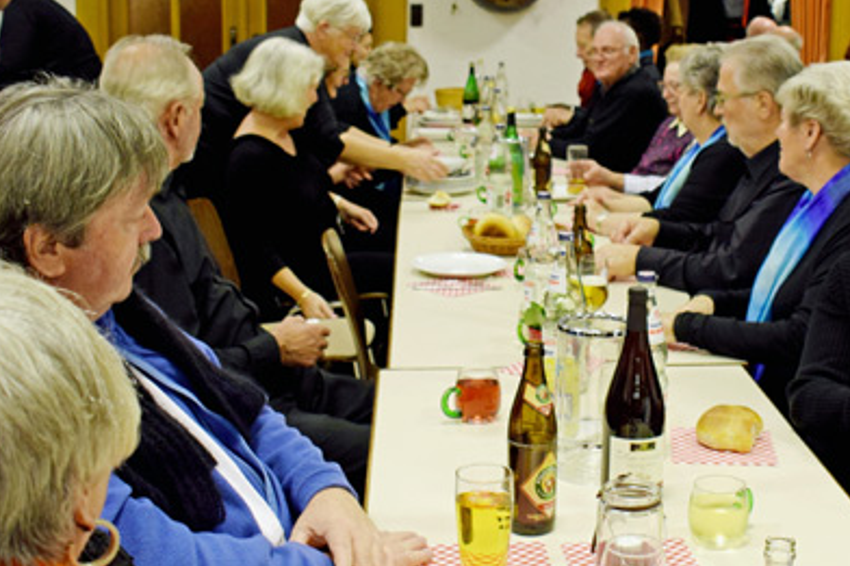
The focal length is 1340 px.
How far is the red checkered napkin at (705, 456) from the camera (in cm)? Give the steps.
Opposite edges: (669, 447), (774, 449)
Physical size ≈ 18.6 cm
Size in pixels = √((774 − 669)² + (449 − 447)²) = 105 px
Depth = focal length × physical size / size in pixels = 1340 × 18.6 / 105 = 237.4 cm
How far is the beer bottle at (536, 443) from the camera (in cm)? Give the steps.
Opposite edges: (533, 326), (532, 536)
Physical size ≈ 31.3 cm
Size in pixels = √((533 − 532)² + (536 − 326)²) = 210 px
Depth = focal length × physical size / size in pixels = 1340 × 31.3 / 210 = 199.7 cm
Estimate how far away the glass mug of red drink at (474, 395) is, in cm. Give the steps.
Opposite edges: (439, 401), (501, 401)
Physical size ≈ 11.4 cm
Size in pixels = 501 − 439 = 62 px
Depth = focal length × physical size / size in pixels = 1340 × 11.4 / 62 = 246.4 cm
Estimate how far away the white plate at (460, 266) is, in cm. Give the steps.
Opposite edges: (412, 264), (508, 264)
Physical size ≈ 27.8 cm
Size in pixels = 508 − 412 = 96 px
Depth = focal length × physical size / size in pixels = 1340 × 27.8 / 96 = 388.0 cm
